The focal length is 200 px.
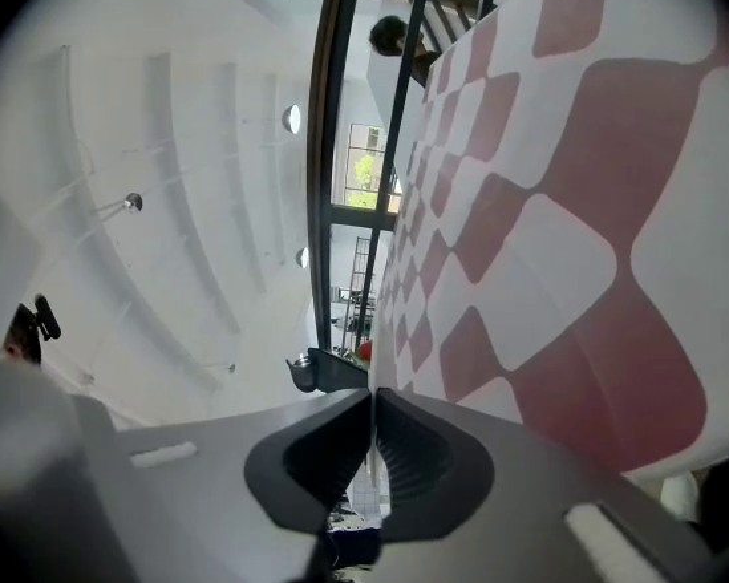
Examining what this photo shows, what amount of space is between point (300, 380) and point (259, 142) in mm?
5350

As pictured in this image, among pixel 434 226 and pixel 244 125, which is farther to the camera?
pixel 244 125

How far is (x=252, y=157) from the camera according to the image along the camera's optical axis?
153.93 inches

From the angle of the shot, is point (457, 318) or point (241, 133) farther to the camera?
point (241, 133)

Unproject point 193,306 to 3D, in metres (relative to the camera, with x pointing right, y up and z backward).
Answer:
(-3.175, -0.257, -3.137)

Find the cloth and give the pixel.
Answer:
[576,225]

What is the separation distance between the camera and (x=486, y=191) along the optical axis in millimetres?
146

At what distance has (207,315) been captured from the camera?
11.549 feet

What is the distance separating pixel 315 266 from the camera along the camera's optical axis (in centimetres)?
82.4

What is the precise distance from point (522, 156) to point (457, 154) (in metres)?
0.125

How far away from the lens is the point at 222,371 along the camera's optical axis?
3769mm

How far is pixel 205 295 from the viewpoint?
3418 millimetres

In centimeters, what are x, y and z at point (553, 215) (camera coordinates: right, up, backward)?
(10.2, 4.2, -8.0)

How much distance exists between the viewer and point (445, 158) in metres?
0.240

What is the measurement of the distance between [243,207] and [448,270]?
5262mm

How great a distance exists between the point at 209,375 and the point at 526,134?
5055 mm

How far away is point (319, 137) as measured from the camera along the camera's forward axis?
0.500 metres

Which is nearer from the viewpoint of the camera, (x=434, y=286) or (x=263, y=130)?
(x=434, y=286)
